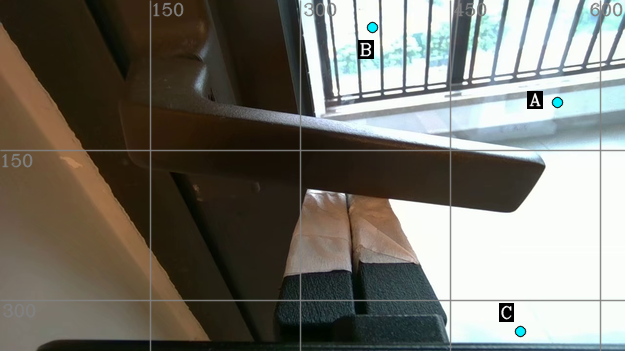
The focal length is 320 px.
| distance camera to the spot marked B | 4.9 ft |
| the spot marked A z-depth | 5.4 ft |
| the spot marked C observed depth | 3.2 ft |
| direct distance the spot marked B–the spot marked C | 4.4 ft |
